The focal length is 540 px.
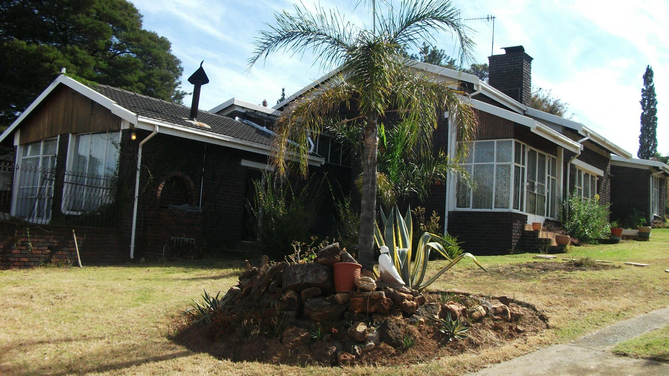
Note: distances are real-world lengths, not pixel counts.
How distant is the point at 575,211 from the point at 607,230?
7.05ft

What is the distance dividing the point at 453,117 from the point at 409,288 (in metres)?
3.16

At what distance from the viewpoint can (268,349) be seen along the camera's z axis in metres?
5.75

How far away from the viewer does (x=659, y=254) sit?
13.3m

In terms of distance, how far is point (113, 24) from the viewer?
32844mm

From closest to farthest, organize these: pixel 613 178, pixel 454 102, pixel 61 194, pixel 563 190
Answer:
pixel 454 102
pixel 61 194
pixel 563 190
pixel 613 178

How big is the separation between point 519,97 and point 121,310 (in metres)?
14.2

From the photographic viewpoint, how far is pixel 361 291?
6062 mm

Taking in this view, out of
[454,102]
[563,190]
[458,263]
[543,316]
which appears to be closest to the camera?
[543,316]

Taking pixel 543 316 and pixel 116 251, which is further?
pixel 116 251

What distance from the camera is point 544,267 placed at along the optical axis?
34.7 ft

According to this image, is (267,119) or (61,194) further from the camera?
(267,119)

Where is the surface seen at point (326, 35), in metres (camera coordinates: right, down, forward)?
(-0.12, -2.18, 7.77)

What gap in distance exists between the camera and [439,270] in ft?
34.0

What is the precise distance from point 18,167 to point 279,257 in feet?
19.0

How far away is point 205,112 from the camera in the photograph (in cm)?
1608

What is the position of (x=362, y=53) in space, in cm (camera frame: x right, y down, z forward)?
(38, -179, 724)

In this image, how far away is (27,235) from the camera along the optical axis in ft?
34.0

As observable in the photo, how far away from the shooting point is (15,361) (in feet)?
17.6

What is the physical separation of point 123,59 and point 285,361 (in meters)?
30.5

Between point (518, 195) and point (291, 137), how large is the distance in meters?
7.80

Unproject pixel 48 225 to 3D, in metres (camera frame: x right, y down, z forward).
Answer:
(-5.63, 0.73, 10.73)

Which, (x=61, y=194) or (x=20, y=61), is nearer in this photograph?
(x=61, y=194)
